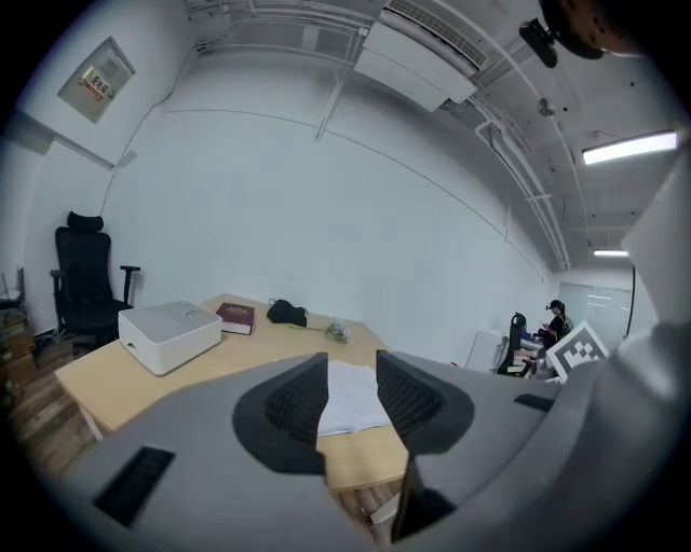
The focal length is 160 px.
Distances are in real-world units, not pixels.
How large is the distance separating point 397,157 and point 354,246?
35.52 inches

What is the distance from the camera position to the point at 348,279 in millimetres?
1151

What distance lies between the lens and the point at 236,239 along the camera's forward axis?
3.023 ft

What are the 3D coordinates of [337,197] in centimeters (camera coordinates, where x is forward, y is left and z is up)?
(108.8, 8.1, 54.4)

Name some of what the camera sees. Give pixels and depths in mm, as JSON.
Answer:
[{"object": "open book", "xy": [348, 398], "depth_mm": 353}]

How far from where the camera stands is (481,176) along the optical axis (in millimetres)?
1566

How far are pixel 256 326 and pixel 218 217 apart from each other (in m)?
0.79

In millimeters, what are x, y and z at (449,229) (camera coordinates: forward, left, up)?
(1395, -970, 438)

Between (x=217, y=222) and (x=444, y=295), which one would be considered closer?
(x=217, y=222)

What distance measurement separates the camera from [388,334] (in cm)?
127.8

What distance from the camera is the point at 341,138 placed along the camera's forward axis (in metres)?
1.06

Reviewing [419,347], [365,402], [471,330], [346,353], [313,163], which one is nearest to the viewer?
[365,402]

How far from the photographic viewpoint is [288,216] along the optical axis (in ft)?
3.30

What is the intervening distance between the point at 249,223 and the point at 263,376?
1122 millimetres

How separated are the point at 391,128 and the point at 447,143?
0.77 m

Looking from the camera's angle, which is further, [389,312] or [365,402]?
[389,312]

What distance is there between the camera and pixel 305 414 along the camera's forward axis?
79mm

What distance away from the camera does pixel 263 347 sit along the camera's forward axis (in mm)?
502
